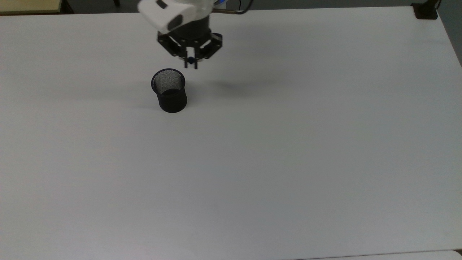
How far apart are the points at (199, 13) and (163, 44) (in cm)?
14.2
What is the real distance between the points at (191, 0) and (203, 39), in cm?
12.9
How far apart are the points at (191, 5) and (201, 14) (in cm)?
3.6
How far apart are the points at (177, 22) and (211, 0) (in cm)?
6.8
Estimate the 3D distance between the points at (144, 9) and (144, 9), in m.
0.001
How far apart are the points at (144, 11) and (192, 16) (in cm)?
7.7
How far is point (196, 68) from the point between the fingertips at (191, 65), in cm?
1.7
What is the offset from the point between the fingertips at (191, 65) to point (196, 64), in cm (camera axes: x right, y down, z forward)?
1.3, 0.3, -1.9
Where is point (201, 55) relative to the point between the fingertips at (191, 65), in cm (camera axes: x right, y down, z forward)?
2.7, -1.2, -4.1
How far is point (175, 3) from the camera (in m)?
0.513
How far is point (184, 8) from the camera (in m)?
0.514
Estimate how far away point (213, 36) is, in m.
0.642
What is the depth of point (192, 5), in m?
0.517
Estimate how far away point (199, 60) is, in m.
0.707
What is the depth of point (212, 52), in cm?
67.3
